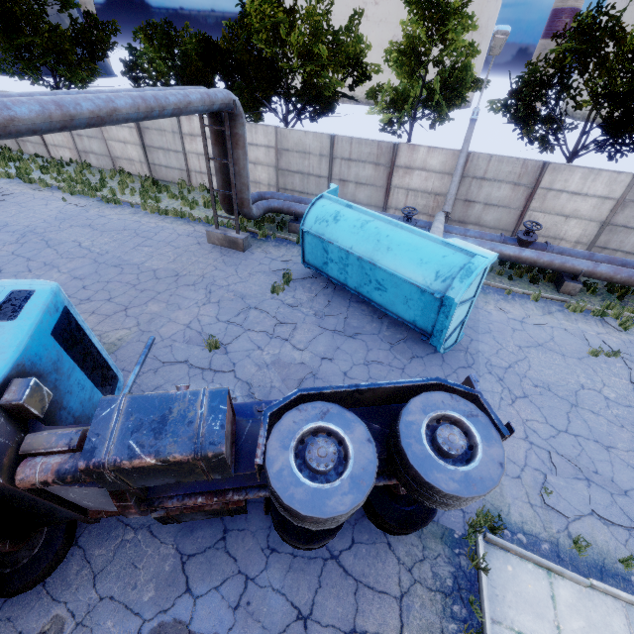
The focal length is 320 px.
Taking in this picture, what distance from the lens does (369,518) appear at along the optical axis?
543 cm

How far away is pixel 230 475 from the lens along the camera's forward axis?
377 centimetres

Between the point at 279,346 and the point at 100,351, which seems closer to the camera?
the point at 100,351

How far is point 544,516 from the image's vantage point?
5.71 meters

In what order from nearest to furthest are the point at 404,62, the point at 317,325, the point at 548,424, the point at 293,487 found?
the point at 293,487 < the point at 548,424 < the point at 317,325 < the point at 404,62

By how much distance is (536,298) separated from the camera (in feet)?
36.8

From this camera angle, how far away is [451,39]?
53.9ft

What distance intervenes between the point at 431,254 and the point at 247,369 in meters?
5.48

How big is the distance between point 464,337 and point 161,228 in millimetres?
13144

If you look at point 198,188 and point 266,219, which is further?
point 198,188

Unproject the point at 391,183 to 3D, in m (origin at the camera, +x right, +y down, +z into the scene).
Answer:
(3.46, -6.17, 14.68)

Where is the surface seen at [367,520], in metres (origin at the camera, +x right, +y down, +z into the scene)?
(0.87, 3.53, 5.50)

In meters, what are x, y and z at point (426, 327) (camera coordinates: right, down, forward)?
(2.90, 0.28, 8.40)

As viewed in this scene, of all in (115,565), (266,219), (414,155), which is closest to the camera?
(115,565)

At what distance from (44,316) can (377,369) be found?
679 centimetres

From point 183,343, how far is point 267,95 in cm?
1646

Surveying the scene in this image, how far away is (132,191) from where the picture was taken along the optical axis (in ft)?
55.7

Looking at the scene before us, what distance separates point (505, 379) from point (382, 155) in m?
10.7

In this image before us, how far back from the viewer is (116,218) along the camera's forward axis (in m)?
14.8

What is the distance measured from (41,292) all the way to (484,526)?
8.11 meters

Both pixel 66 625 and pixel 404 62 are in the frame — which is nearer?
pixel 66 625

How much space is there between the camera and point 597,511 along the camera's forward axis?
5.79m

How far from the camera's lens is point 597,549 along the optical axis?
5.36 metres
